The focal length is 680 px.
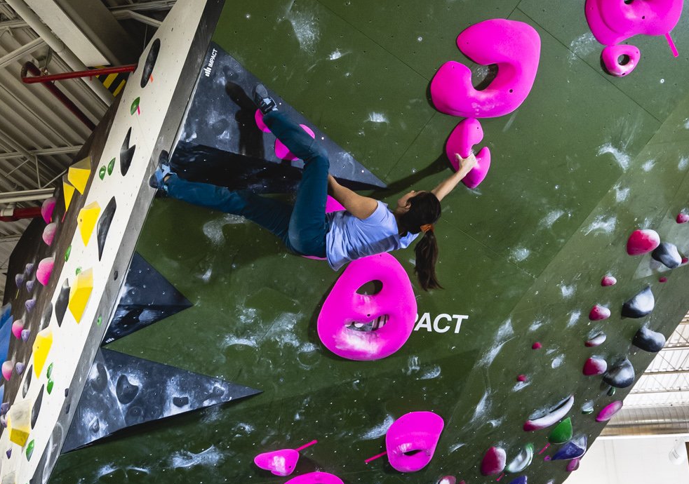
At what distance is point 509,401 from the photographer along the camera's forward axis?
409cm

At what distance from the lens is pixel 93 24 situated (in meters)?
4.97

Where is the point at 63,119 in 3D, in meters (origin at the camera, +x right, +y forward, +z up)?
(-2.99, 7.40, 1.30)

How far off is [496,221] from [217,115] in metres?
1.43

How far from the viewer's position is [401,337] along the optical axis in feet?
11.4

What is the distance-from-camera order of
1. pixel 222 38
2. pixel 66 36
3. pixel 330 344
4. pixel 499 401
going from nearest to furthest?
pixel 222 38 → pixel 330 344 → pixel 499 401 → pixel 66 36

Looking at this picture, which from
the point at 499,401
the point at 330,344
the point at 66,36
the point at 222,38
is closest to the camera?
the point at 222,38

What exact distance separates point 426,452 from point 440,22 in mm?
2455

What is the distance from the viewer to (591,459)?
17042 millimetres

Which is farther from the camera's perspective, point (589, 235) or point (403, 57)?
point (589, 235)

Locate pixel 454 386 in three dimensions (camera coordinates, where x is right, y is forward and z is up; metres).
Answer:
(0.62, 3.78, -0.81)

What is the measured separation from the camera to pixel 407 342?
3.53 metres

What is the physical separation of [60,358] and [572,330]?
113 inches

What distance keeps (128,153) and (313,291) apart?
119 cm

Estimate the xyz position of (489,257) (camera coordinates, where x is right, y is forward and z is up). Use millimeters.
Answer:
(739, 3435, -81)

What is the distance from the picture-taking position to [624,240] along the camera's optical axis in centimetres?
367

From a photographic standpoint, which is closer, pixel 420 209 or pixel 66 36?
pixel 420 209

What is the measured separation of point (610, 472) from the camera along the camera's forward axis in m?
16.9

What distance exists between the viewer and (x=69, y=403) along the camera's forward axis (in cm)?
317

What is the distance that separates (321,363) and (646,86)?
2075 mm

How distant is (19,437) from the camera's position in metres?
4.23

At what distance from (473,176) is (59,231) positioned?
3.25 meters
